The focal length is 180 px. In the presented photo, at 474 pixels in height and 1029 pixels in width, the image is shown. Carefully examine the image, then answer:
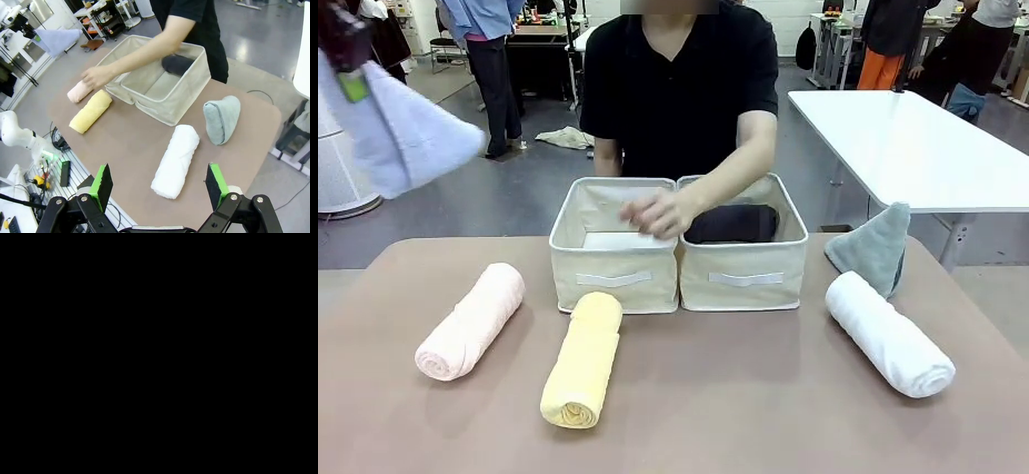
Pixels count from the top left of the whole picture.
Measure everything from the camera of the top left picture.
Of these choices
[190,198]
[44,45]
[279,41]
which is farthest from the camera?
[279,41]

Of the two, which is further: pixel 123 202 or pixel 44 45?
pixel 44 45

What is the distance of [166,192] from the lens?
451mm

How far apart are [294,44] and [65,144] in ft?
9.076

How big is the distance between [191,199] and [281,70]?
6.146 ft

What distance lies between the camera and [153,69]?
0.732 metres

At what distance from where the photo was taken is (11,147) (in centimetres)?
255.8

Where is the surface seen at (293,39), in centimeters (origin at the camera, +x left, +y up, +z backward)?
(-189.8, 109.9, -169.2)

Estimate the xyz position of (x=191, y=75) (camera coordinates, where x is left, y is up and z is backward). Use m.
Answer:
(-0.119, 0.148, -0.563)

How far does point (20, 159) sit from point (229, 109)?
3.120 m

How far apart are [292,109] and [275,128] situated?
124.9 centimetres

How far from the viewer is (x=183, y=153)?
492mm

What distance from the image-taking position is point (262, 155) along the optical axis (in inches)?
18.42

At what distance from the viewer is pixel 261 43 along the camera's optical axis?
5.996ft

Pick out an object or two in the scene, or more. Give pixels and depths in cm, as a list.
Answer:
- white roll (177, 161): 48.3 cm

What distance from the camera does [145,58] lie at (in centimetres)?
57.9

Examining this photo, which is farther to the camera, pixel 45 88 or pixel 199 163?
pixel 45 88

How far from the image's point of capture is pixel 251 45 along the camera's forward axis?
73.36 inches
